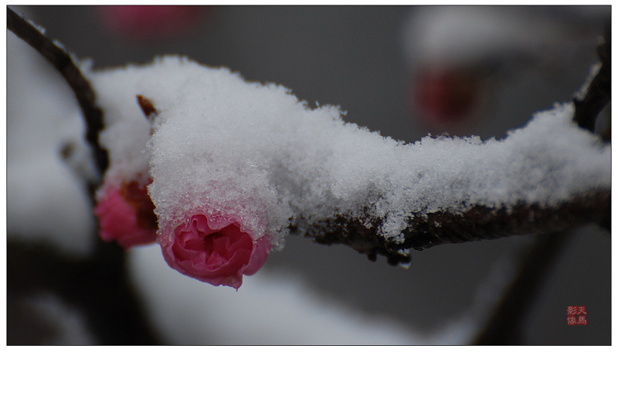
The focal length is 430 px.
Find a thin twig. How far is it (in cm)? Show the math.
Location: (71, 79)
Endpoints: (9, 8), (108, 163)
Span in pixels = sqrt((108 - 9)^2 + (163 - 8)^2) = 184 px
Physical span: about 3.7 cm
Depth = focal length * physical span / span in pixels = 430 * 3.7 / 184 = 8.6 cm
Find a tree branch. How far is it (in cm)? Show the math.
Location: (460, 227)
Endpoints: (293, 231), (608, 211)
Span in pixels = sqrt((608 - 293)^2 + (231 - 211)^2) = 316 px
Physical span: about 4.9 cm
Depth = focal length * physical span / span in pixels = 430 * 4.9 / 316 = 6.7 cm
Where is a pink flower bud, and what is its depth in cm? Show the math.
Location: (214, 250)
Endpoints: (158, 241), (266, 257)
Span in pixels = sqrt((266 - 158)^2 + (257 - 241)^2) = 109 px
Physical span: about 1.7 cm
Depth = focal length * physical span / span in pixels = 430 * 1.7 / 109 = 6.7 cm
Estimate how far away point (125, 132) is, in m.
0.093
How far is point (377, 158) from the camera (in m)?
0.075
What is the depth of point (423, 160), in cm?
7.2
